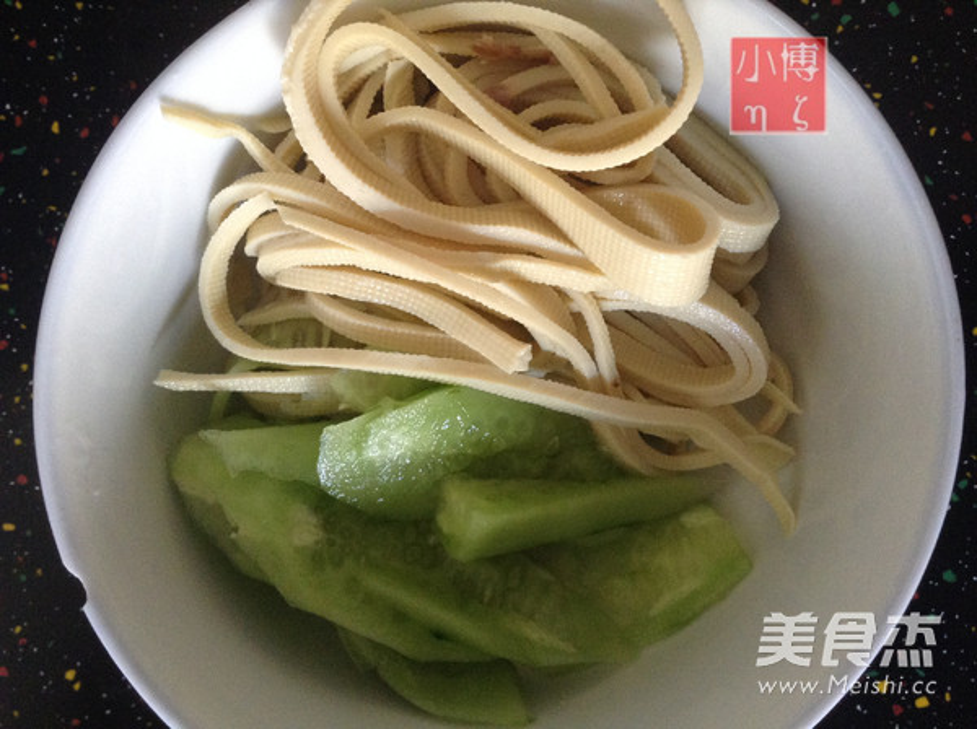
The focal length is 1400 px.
Measured from the camera, the green vegetable piece @ (x=391, y=573) is 258 mm away.
At its longest, the green vegetable piece @ (x=391, y=573) measures roughly 90 mm.
